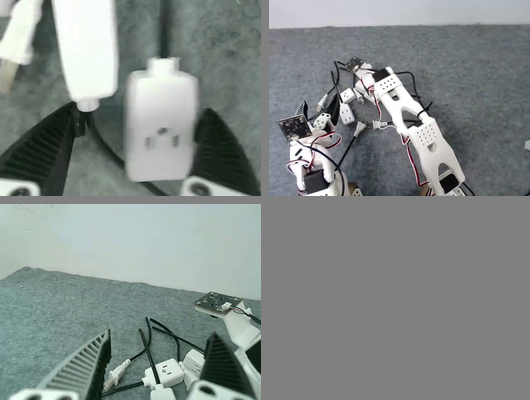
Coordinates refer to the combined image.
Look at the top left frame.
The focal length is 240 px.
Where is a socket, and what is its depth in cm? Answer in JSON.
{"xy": [161, 127], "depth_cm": 11.0}
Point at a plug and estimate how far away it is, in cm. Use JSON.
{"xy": [17, 42], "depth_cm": 9.7}
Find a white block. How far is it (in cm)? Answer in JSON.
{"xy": [84, 28], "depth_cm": 9.4}
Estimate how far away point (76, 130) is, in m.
0.113
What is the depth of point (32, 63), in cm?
11.5
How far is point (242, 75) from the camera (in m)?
0.122
